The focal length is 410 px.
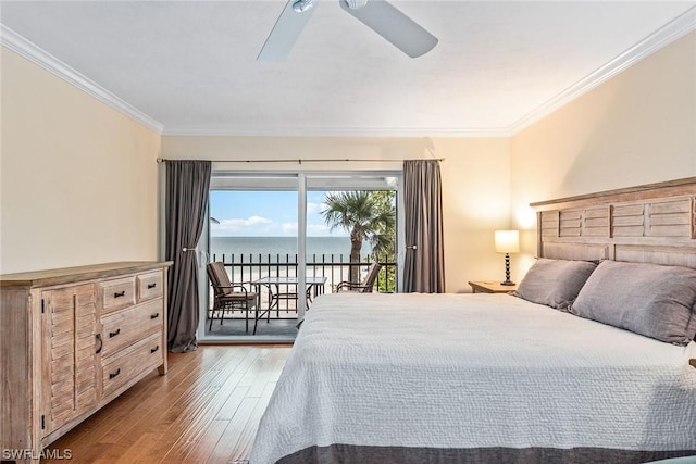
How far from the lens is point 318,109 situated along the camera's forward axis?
402cm

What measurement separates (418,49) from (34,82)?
8.48 ft

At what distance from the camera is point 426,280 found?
4570 mm

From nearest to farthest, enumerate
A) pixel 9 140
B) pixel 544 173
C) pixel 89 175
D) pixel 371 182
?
pixel 9 140 < pixel 89 175 < pixel 544 173 < pixel 371 182

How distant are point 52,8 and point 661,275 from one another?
3.65m

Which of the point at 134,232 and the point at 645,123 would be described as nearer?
the point at 645,123

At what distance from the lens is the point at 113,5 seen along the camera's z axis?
2232mm

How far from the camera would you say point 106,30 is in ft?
8.23

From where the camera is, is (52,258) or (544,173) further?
(544,173)

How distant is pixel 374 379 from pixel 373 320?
708mm

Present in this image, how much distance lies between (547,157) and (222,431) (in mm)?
3629

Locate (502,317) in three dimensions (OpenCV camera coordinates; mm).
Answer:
(982, 544, 2609)

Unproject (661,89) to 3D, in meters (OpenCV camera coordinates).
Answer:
(1.97, -0.90, 2.59)

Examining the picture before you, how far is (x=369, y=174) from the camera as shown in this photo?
482cm

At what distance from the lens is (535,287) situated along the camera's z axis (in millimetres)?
3295

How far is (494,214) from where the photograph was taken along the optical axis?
4.77 m

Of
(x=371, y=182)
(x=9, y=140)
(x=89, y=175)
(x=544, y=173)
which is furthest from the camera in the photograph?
(x=371, y=182)

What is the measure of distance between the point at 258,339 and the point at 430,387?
11.0ft

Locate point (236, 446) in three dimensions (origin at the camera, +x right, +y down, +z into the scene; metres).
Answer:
(-0.66, 1.28, 2.45)

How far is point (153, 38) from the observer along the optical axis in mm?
2598

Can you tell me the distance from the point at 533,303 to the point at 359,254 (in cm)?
227

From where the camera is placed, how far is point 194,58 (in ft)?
9.45

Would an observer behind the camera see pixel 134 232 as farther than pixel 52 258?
Yes
